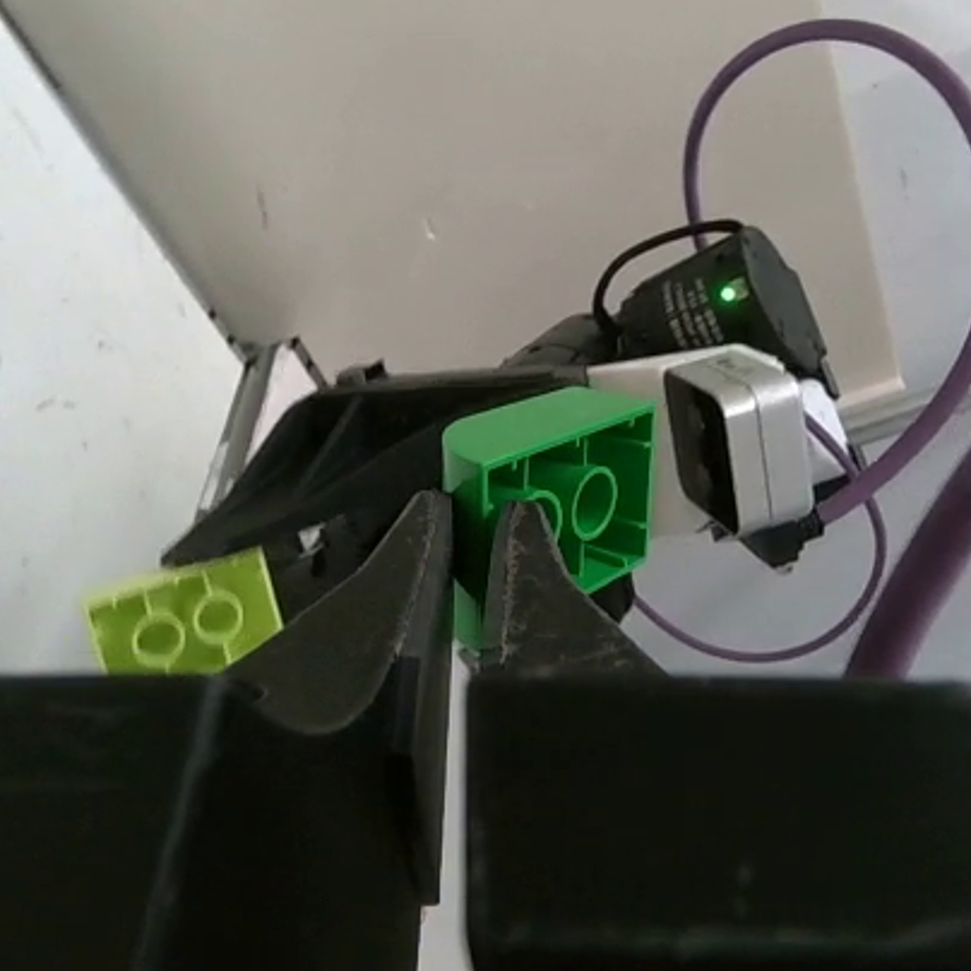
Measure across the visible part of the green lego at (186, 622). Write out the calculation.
Real size ≈ 4.7 cm
Edge pixels: (94, 646), (276, 600)
Size in pixels = √((276 − 94)² + (646 − 600)²) = 188 px
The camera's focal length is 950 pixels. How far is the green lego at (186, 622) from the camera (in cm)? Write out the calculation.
Distance from the camera = focal length × real size ÷ size in pixels = 950 × 4.7 ÷ 188 = 23.8 cm
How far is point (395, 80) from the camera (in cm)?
78.0
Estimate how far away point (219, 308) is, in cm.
88.7
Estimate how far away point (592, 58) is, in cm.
77.4
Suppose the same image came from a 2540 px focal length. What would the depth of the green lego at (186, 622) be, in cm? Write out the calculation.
Distance from the camera = focal length × real size ÷ size in pixels = 2540 × 4.7 ÷ 188 = 63.5 cm
